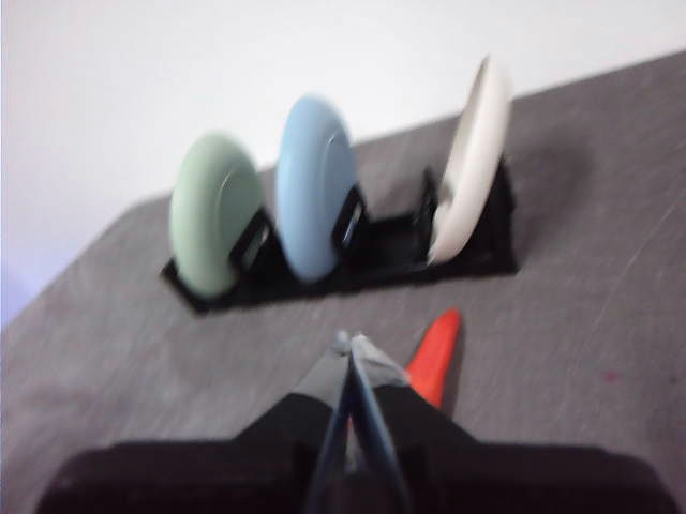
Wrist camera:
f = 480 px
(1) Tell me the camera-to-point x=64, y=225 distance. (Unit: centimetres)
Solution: roughly 113 cm
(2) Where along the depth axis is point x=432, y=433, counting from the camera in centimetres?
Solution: roughly 8 cm
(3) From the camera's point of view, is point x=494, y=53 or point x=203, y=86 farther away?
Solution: point x=203, y=86
